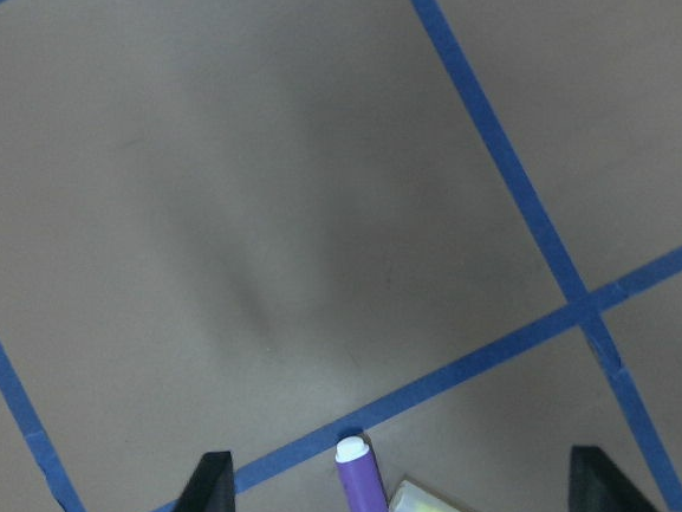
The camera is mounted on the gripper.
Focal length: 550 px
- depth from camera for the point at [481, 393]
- approx. 240 mm
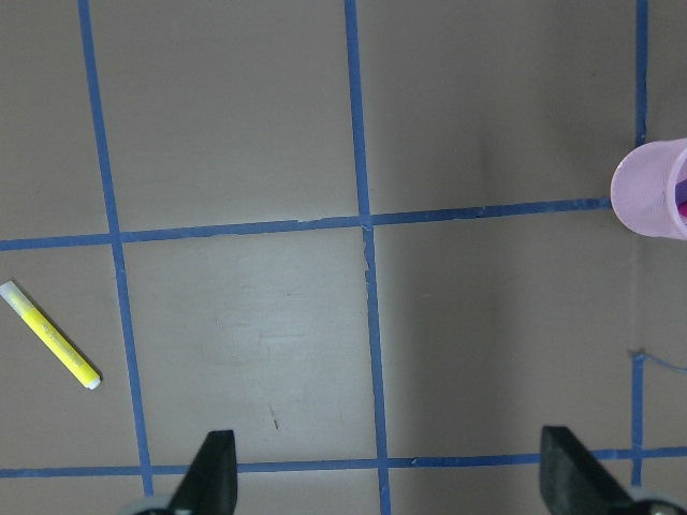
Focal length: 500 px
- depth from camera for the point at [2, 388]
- approx. 509 mm
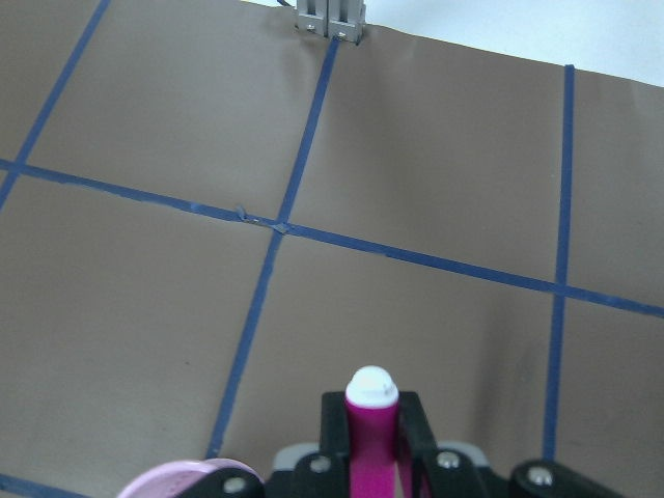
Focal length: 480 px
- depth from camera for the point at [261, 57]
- approx. 485 mm
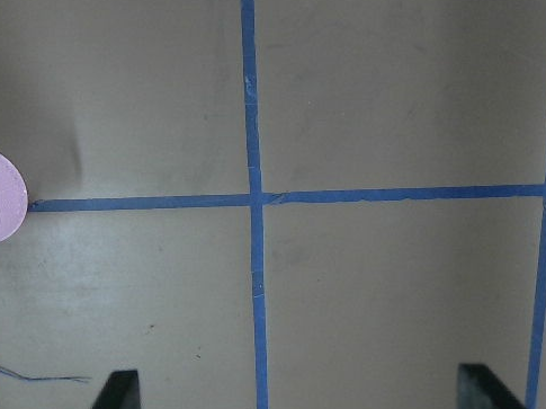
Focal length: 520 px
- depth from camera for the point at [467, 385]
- approx. 140 mm
